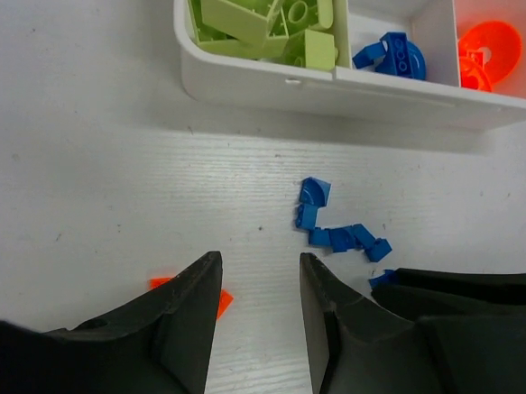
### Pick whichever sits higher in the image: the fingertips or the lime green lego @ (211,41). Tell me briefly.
In the image, the lime green lego @ (211,41) appears higher than the fingertips.

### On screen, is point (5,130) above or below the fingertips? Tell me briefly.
In the frame, point (5,130) is above the fingertips.

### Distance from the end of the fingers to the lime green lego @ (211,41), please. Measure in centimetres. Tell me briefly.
The gap from the gripper tips to the lime green lego @ (211,41) is around 11.0 cm.

